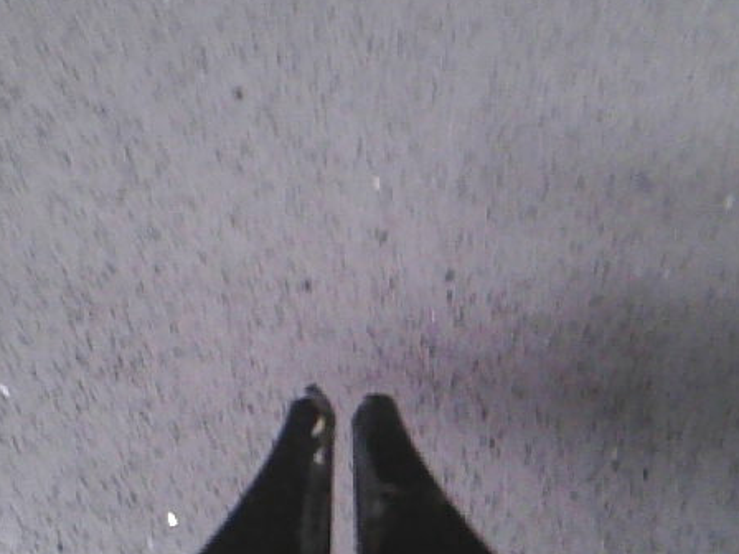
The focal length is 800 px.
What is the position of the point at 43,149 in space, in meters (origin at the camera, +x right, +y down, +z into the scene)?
(-0.145, -0.057, 0.353)

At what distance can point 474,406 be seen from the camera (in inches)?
12.96

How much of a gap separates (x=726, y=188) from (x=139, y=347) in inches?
10.03

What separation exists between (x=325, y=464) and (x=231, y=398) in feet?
0.800

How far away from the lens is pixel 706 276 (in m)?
0.339

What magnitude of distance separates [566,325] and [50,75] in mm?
254

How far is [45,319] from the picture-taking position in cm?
33.7

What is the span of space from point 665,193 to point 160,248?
8.49 inches

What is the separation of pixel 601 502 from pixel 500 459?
0.132 ft

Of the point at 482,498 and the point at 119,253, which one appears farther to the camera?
the point at 119,253

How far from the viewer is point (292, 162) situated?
352 millimetres

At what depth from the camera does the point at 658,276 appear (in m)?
0.340

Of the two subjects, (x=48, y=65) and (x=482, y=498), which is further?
(x=48, y=65)

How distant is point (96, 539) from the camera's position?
0.319 metres

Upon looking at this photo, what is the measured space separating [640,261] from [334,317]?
12.9cm

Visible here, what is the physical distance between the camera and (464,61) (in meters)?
0.361

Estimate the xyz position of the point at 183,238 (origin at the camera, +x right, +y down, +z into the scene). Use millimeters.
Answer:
(-80, -17, 344)

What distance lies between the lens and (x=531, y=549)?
12.51 inches

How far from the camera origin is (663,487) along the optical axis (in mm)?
322

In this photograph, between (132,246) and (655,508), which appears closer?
(655,508)

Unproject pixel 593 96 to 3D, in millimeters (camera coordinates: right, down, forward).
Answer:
(98, -79, 357)
